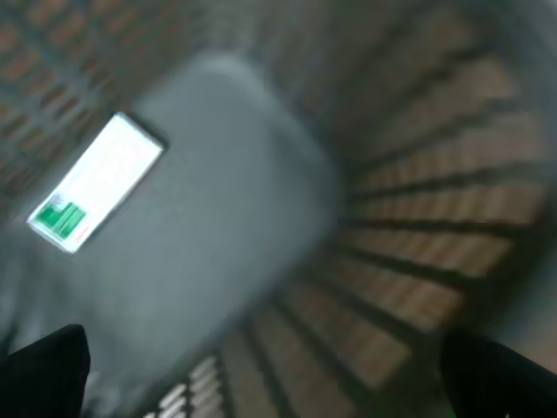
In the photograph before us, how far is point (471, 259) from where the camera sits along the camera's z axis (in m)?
0.20

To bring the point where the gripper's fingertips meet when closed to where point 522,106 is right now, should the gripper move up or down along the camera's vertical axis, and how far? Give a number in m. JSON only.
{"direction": "up", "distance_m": 0.085}

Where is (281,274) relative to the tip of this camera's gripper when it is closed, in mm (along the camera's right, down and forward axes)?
(6, 32, 283)

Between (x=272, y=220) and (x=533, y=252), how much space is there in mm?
250

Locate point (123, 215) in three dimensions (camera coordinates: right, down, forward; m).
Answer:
(-0.152, 0.006, 0.363)

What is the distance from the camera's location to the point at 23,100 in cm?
25.6

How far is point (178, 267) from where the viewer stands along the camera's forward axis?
0.37 m

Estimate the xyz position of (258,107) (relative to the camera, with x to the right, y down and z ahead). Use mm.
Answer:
(-22, -107, 396)

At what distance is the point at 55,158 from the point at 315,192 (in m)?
0.25

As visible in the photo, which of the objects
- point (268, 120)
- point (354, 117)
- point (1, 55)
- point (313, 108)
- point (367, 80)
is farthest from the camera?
point (268, 120)

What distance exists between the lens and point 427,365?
6.60 inches

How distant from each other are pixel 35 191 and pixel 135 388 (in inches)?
8.24

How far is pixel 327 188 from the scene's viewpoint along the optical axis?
0.40 m

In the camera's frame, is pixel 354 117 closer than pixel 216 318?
Yes

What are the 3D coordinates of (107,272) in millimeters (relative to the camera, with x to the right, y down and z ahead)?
(-165, 61, 356)

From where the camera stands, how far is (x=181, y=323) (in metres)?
0.36

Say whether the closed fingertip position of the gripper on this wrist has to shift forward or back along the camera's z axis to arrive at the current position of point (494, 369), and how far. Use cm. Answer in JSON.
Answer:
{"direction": "back", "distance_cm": 2.0}

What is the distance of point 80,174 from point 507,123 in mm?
345

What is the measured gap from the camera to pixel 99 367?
348 mm

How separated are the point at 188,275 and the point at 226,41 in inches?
9.11

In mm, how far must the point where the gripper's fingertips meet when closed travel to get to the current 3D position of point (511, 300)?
122

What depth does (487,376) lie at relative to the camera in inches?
3.06

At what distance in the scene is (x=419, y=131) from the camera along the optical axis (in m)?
0.27

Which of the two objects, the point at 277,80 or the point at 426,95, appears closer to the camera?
the point at 426,95

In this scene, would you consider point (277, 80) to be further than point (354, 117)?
Yes

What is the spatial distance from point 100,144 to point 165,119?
0.07m

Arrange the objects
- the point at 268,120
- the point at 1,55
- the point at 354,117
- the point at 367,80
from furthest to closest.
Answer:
the point at 268,120
the point at 354,117
the point at 367,80
the point at 1,55
